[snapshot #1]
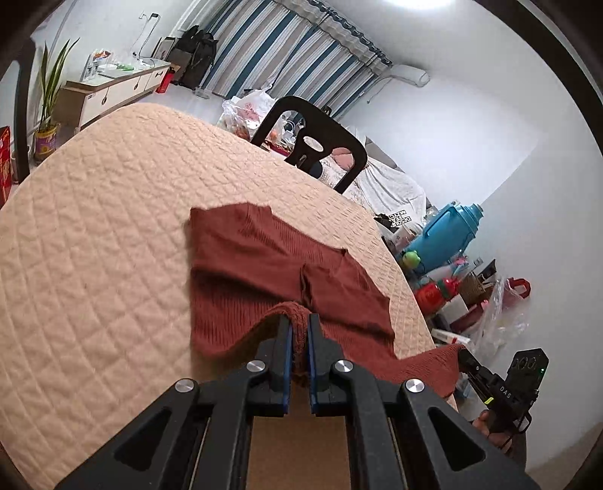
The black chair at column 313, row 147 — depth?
766 mm
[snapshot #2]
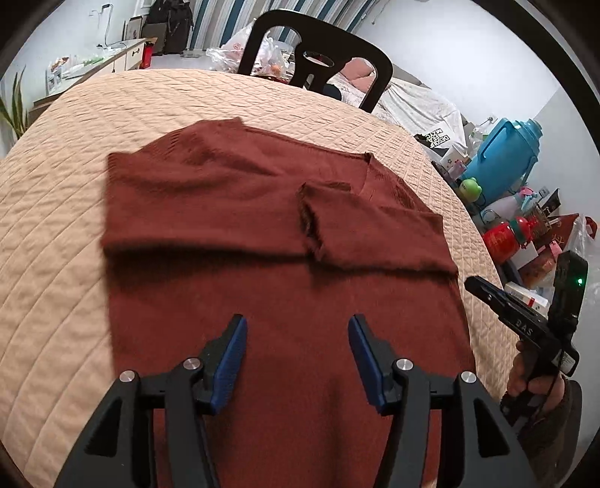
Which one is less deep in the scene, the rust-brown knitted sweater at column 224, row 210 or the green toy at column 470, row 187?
The rust-brown knitted sweater
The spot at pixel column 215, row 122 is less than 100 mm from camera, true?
No
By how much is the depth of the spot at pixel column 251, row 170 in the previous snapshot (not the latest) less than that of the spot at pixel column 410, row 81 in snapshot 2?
1223 mm
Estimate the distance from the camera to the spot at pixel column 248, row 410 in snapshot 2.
106 mm
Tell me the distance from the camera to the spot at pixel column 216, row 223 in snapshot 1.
280 mm
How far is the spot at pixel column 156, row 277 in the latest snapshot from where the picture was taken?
121 mm
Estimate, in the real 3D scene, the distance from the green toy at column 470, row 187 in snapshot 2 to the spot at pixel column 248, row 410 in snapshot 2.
657 mm
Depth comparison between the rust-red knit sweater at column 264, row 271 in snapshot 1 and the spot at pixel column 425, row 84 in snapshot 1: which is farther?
The spot at pixel column 425, row 84 in snapshot 1
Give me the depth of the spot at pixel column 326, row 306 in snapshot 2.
158 mm
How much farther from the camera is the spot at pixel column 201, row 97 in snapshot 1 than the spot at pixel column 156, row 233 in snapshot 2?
2510 mm
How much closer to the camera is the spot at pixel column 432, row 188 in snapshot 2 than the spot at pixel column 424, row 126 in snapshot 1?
1940 mm
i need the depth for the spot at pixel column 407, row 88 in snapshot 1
2673 mm
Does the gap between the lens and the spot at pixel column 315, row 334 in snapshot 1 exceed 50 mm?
Yes
